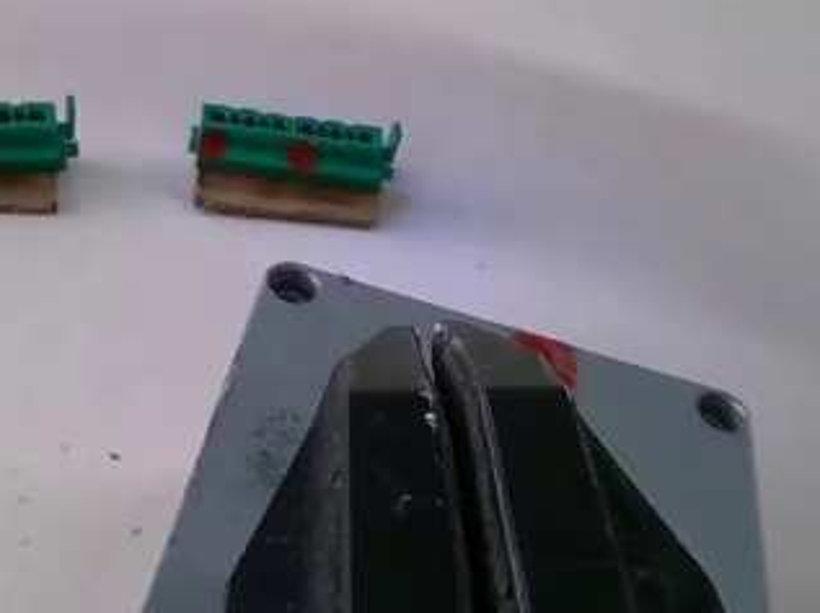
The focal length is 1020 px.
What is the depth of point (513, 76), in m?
0.30
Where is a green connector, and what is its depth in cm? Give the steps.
Location: (252, 140)
Edges: (193, 136), (393, 159)
Size in the image = sqrt((393 - 193)**2 + (159 - 136)**2) = 201 px
Real size ~ 4.8 cm
Distance = focal length * real size / size in the image = 1020 * 4.8 / 201 = 24.4 cm
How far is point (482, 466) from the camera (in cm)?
7.1
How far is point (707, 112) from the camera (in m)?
0.32
